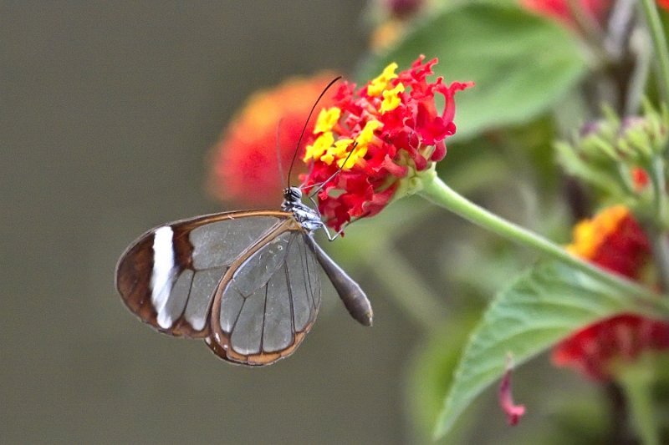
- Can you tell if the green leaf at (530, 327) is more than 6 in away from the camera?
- yes
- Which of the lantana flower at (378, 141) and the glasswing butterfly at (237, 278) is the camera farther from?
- the glasswing butterfly
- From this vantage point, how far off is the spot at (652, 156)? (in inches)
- 7 in
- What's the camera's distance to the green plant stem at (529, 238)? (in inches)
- 7 in
